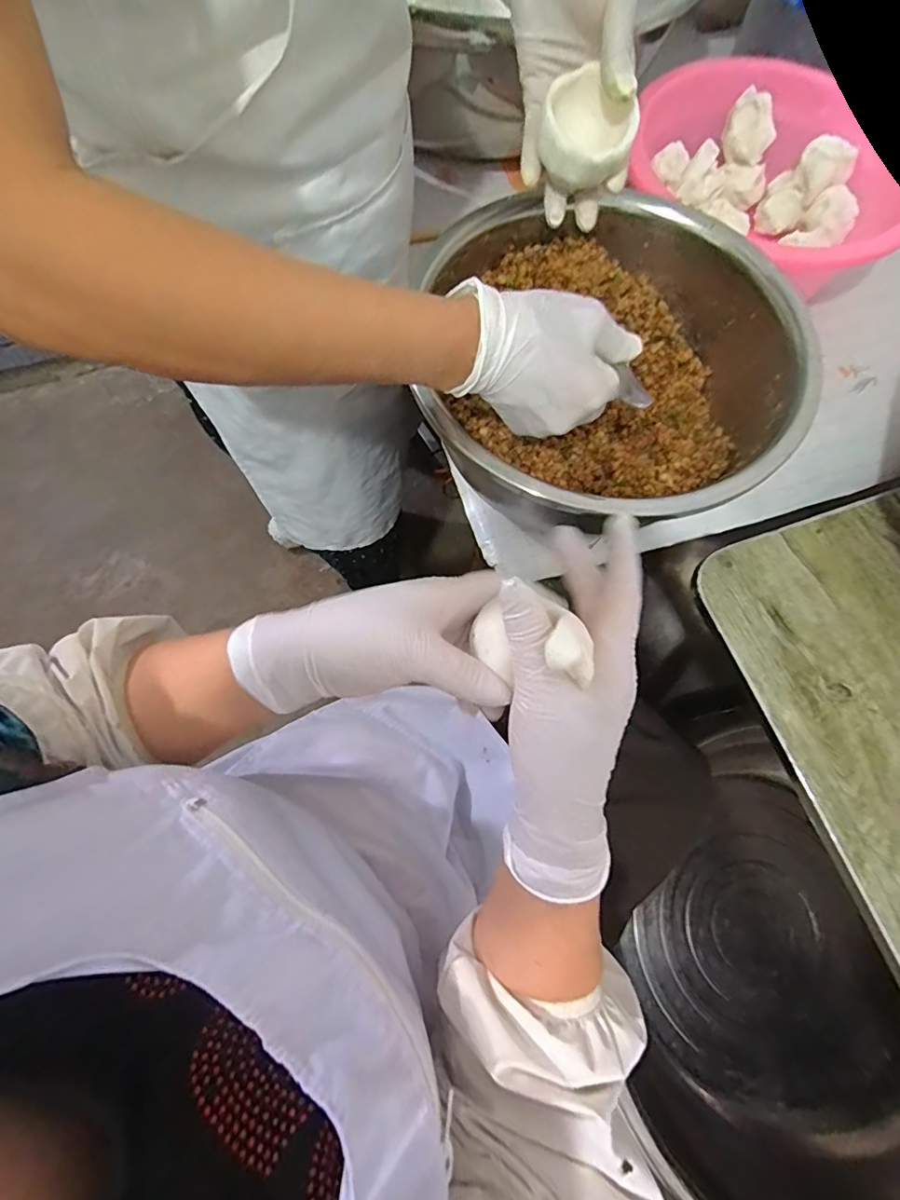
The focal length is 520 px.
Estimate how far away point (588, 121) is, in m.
0.340
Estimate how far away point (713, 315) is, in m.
0.355
